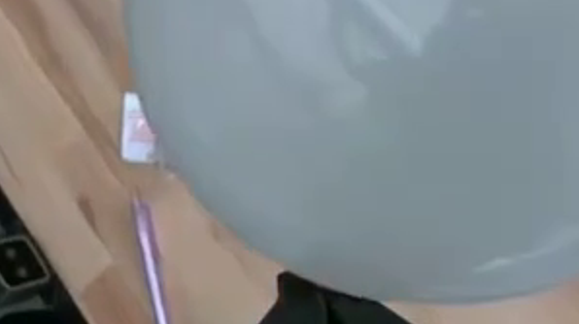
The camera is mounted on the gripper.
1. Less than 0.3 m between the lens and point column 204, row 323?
nope
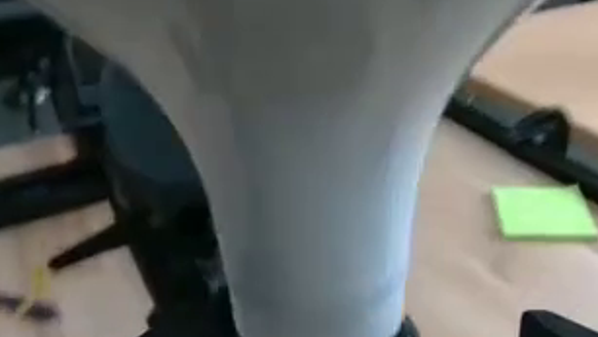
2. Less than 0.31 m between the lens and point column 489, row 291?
nope
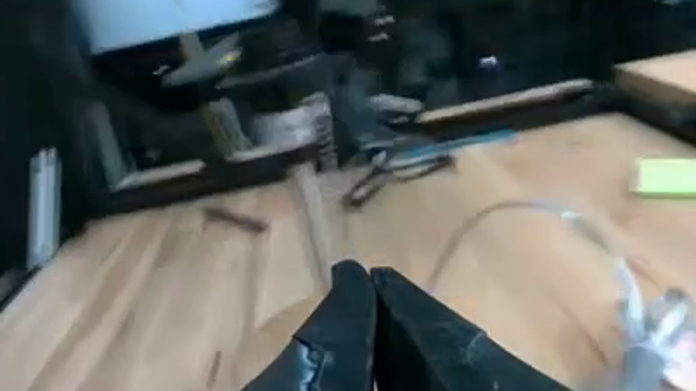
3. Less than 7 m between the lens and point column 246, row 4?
yep
